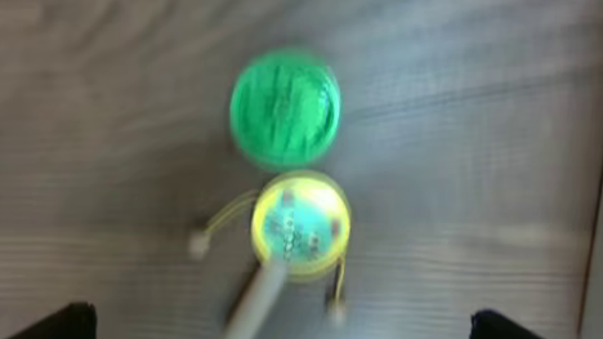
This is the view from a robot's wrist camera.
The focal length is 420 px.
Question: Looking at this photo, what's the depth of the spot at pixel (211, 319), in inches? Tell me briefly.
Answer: The spot at pixel (211, 319) has a depth from the camera of 9.1 inches.

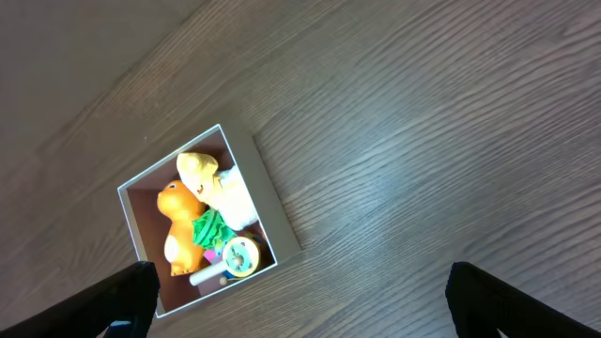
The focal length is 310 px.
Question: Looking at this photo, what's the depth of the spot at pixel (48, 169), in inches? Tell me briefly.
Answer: The spot at pixel (48, 169) has a depth from the camera of 24.8 inches.

